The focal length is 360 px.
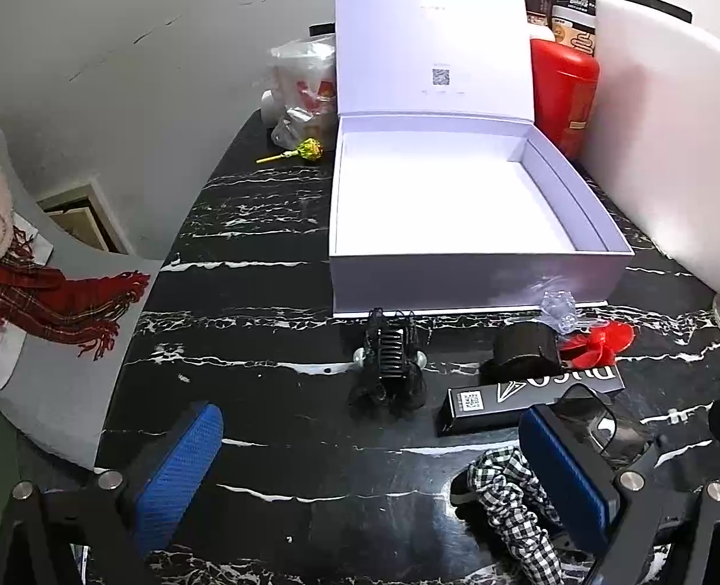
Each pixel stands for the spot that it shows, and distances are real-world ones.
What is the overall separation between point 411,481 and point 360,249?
0.184 meters

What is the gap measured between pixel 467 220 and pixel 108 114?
71.3cm

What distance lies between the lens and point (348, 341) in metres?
0.240

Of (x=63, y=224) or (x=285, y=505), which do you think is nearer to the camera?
(x=285, y=505)

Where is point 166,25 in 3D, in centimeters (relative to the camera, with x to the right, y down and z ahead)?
(-33.5, -46.1, 42.2)

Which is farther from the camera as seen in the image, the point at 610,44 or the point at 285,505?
the point at 610,44

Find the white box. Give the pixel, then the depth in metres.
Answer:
(462, 209), 0.326 metres

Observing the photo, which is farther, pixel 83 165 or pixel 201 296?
pixel 83 165

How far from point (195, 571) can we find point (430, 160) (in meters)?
0.430

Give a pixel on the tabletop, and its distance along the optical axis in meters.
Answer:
(281,460), 0.188 meters

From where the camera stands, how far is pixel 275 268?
0.945ft

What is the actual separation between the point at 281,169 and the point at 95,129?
21.17 inches

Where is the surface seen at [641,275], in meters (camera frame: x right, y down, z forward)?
(0.273, -0.018, 0.270)

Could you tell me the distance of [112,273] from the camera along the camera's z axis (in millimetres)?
667

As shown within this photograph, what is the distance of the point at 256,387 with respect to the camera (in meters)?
0.219

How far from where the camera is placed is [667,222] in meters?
0.277

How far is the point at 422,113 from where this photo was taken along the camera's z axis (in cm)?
34.9

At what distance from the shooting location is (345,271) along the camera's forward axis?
0.220 m

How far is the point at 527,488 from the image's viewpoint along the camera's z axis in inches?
5.56
